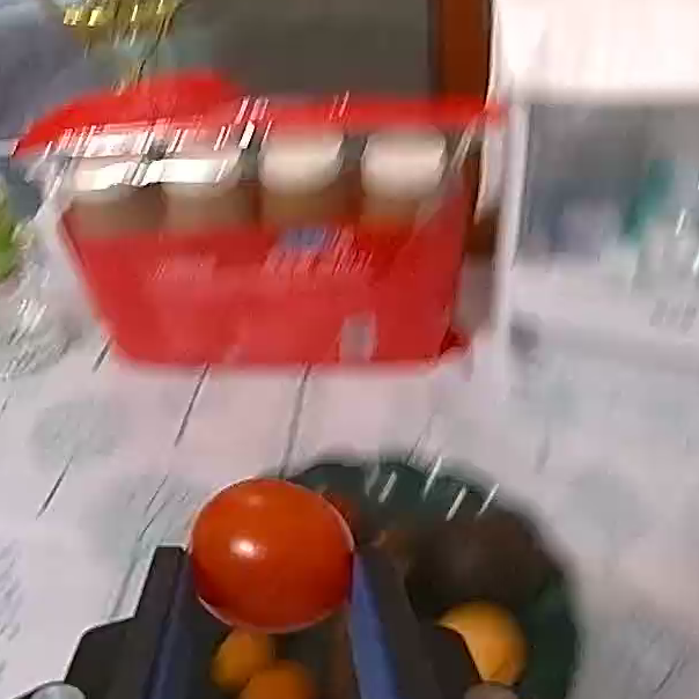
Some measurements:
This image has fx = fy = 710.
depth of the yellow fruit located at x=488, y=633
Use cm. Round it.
Its depth is about 33 centimetres.
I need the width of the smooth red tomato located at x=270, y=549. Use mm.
That'd be about 28 millimetres.
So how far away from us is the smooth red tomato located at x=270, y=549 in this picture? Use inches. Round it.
5 inches.
